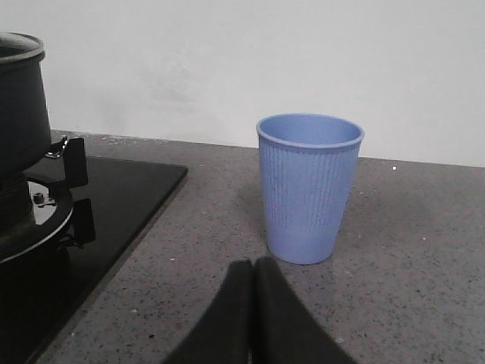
**the pale blue ribbed cup, width**
approximately 0.067 meters

**What is the real-world size of the pale blue ribbed cup at its longest?**
approximately 0.122 meters

**Please compute the straight-line distance between the pot at (3, 103) and the pale blue ribbed cup at (309, 187).**
approximately 0.222 meters

